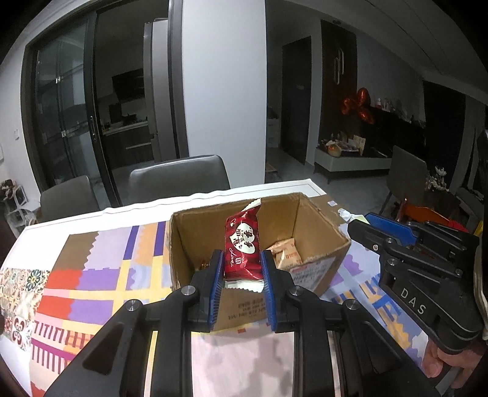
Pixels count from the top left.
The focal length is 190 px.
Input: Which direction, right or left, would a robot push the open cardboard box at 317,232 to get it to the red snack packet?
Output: left
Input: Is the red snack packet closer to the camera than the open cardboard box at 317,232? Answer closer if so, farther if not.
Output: closer
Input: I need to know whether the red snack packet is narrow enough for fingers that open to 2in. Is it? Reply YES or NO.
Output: YES
